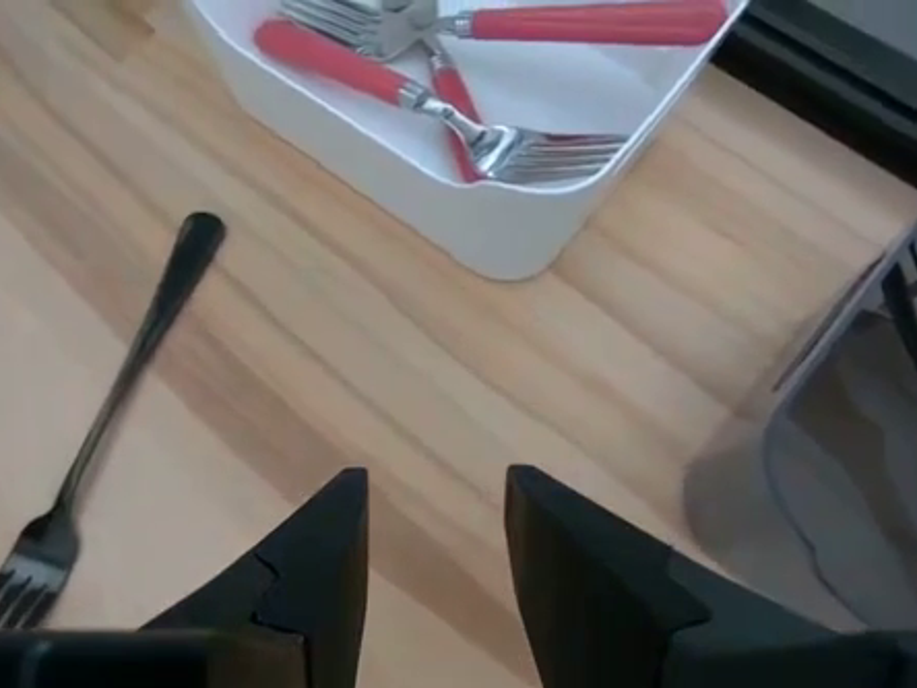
sideways alignment to the dark fork located at <29, 579>: 143mm to the left
the red handle located at <288, 42> horizontal side vs hand: Left
the dark fork located at <29, 579> offset above or below gripper aim (wrist camera): 104mm down
the white bin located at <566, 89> ahead of fingertips along the gripper's axis: 232mm
alignment offset from the gripper axis to the white bin: 73mm to the right, then 70mm up
Up or down in image to aim the fingers at the red handle located at <288, 42>: Up
